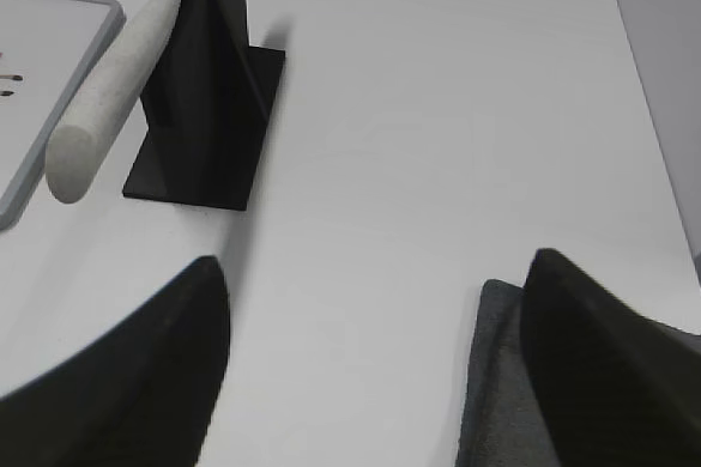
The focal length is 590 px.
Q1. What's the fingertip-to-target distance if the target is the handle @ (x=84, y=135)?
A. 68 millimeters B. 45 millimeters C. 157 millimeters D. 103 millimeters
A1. C

